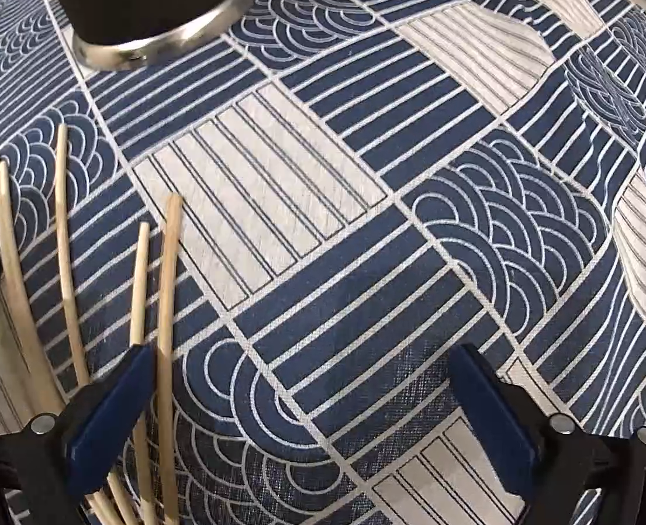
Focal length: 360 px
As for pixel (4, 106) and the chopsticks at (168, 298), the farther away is pixel (4, 106).
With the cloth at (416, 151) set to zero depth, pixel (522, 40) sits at 2.3 centimeters.
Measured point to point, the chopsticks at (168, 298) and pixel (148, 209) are 3.7 centimeters apart.
